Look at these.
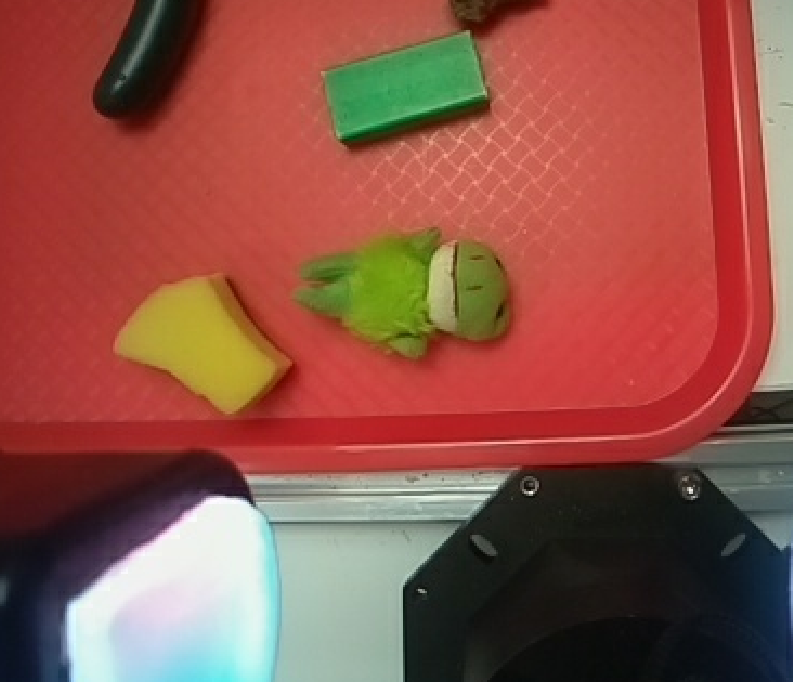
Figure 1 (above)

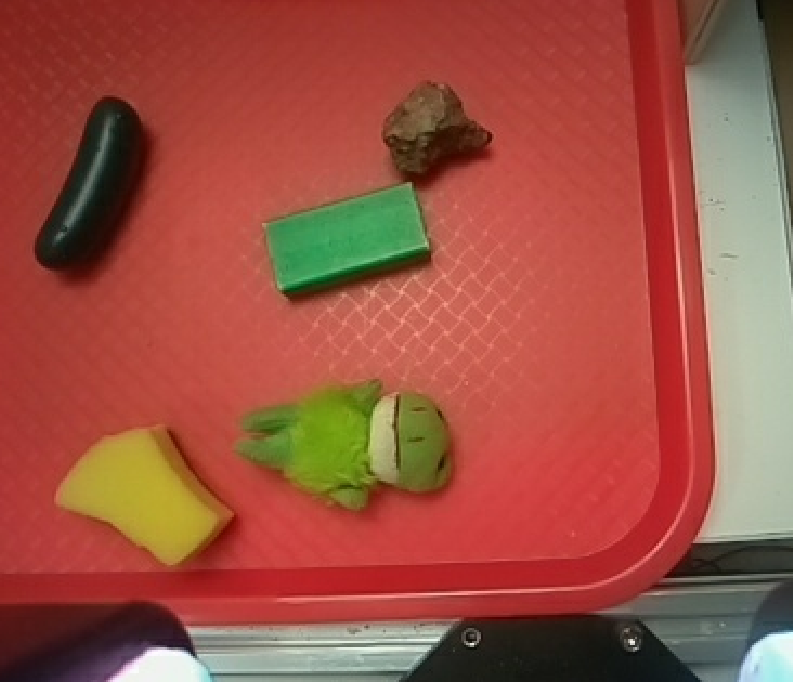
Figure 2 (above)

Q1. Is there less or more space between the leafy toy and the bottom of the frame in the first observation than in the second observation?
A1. more

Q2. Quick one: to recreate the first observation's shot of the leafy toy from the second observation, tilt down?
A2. yes

